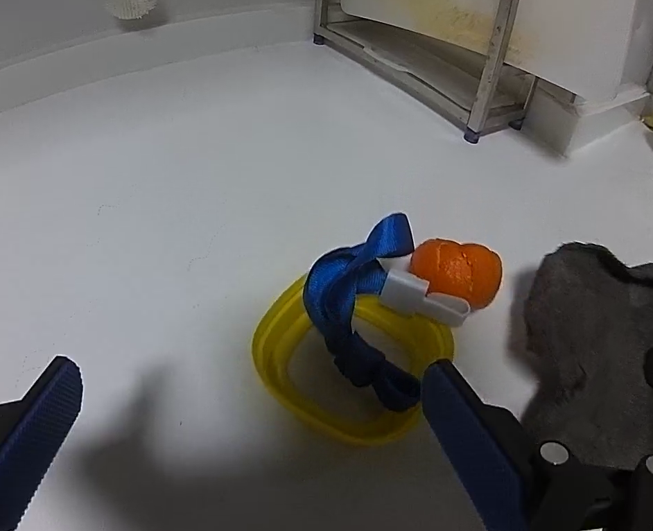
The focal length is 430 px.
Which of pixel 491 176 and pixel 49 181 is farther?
pixel 491 176

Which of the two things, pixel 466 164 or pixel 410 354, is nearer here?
pixel 410 354

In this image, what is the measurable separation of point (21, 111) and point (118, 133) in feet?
0.377

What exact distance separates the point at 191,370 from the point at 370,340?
0.245 ft

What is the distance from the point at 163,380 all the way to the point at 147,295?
4.4cm

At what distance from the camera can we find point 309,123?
0.964 feet

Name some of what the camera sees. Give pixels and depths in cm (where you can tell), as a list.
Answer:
- white clip (418,294): 16.7 cm
- blue strap (345,305): 15.8 cm
- yellow plastic ring (286,388)
- orange peel (456,270): 16.9 cm
- grey cloth (598,346)
- steel rack (425,7): 29.1 cm

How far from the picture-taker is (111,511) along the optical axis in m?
0.116

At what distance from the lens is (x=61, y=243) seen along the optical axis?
0.190 metres

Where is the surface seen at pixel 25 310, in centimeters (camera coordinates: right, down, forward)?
(-13.8, 2.3, 16.0)

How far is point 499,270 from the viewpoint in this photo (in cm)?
17.4

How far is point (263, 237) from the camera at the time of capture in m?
0.214

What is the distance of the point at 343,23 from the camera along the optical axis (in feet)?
1.282

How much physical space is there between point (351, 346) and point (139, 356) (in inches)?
3.37

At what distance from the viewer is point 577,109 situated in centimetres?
30.3

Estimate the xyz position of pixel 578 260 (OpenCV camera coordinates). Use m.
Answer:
(0.121, -0.001, 0.178)

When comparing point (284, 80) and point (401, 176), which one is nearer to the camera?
point (401, 176)

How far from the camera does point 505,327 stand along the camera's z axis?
19.6cm
